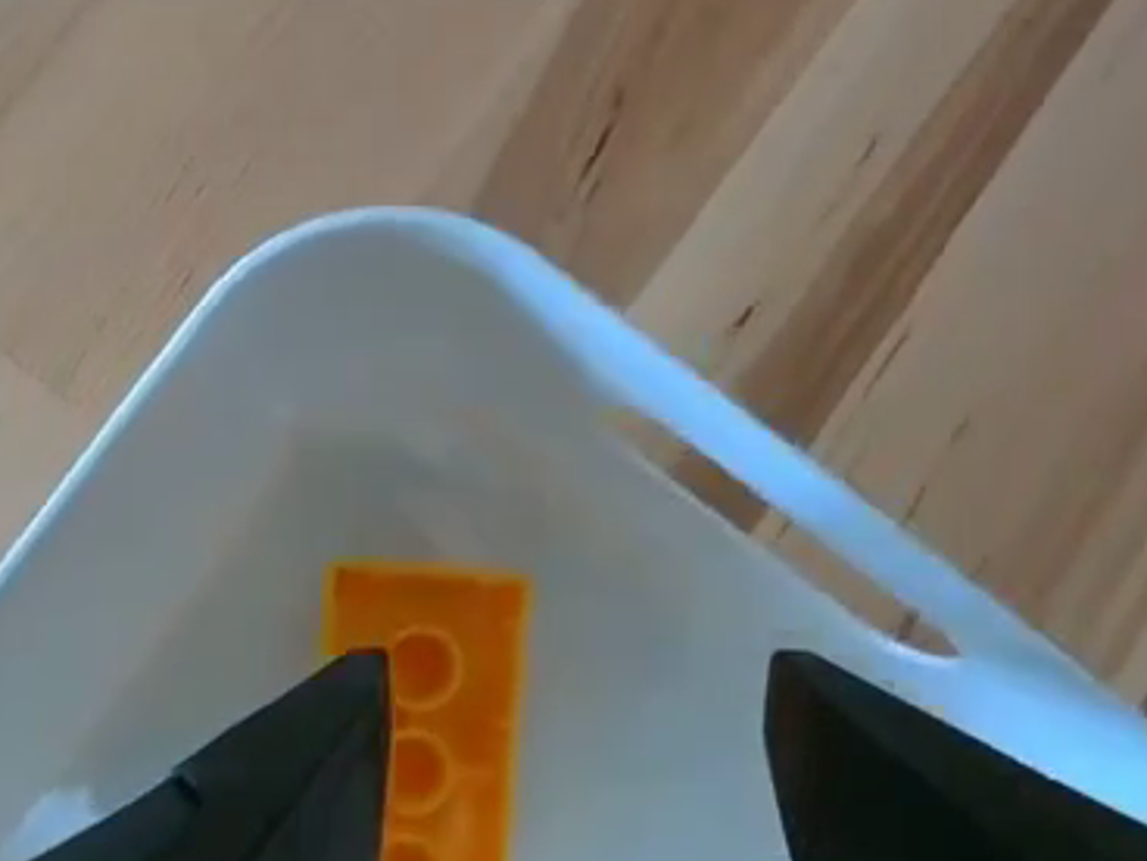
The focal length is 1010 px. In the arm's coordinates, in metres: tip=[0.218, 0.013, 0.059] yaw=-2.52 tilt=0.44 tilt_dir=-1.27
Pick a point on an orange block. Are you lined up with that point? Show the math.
Orange block: at (437, 612)
Spot straight below the gripper: (528, 673)
Offset right in the picture ≈ -0.014 m
Offset up in the picture ≈ 0.010 m
Picture right, in the arm's axes = (cos(yaw), sin(yaw)) = (cos(-2.52), sin(-2.52)) = (-0.813, -0.582)
Picture up, in the arm's axes = (-sin(yaw), cos(yaw)) = (0.582, -0.813)
Move = offset right × picture right + offset up × picture up = -0.014 × (-0.813, -0.582) + 0.010 × (0.582, -0.813) = (0.017, 0.000) m
Target = tip + move = (0.218, 0.013) + (0.017, 0.000) = (0.235, 0.013) m
Distance to move = √(0.017² + 0.000²) = 0.017 m
Lined up (within 0.02 m)? 0.017 < 0.02, so yes
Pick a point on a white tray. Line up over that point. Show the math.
White tray: at (366, 410)
Spot straight below the gripper: (528, 673)
Offset right in the picture ≈ -0.024 m
Offset up in the picture ≈ 0.047 m
Picture right, in the arm's axes = (cos(yaw), sin(yaw)) = (cos(-2.52), sin(-2.52)) = (-0.813, -0.582)
Picture up, in the arm's axes = (-sin(yaw), cos(yaw)) = (0.582, -0.813)
Move = offset right × picture right + offset up × picture up = -0.024 × (-0.813, -0.582) + 0.047 × (0.582, -0.813) = (0.047, -0.024) m
Target = tip + move = (0.218, 0.013) + (0.047, -0.024) = (0.265, -0.011) m
Distance to move = √(0.047² + (-0.024)²) = 0.053 m
Already lined up (within 0.02 m)? 0.053 ≥ 0.02, so no
